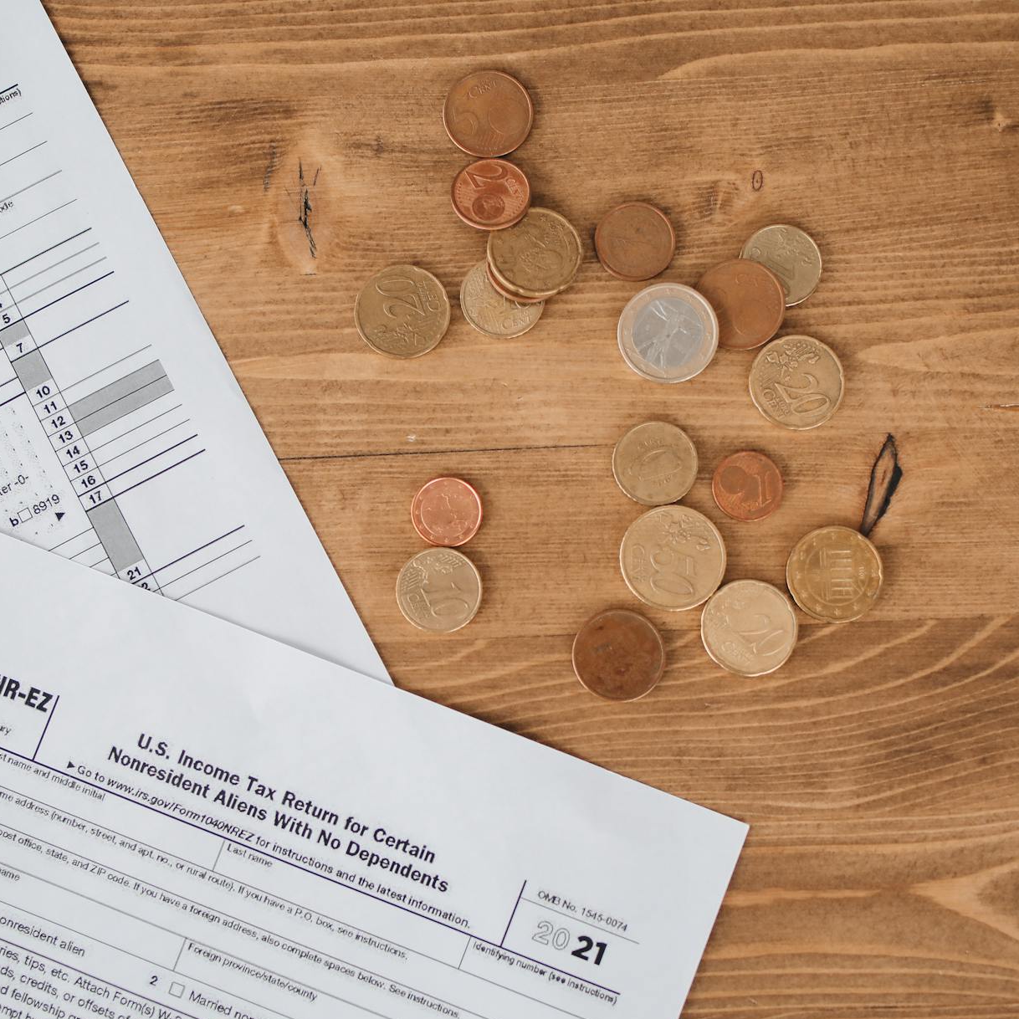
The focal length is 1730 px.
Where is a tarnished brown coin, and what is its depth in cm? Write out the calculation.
Position in the image: (673, 557)
Edges: (622, 541), (721, 574)
Span in pixels = √((721 − 622)² + (574 − 541)²) = 104 px
Physical span ≈ 2.4 cm
Distance from the camera = focal length × physical span ÷ span in pixels = 1730 × 2.4 ÷ 104 = 39.9 cm
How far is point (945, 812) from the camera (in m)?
0.405
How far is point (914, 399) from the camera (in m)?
0.403
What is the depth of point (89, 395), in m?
0.402
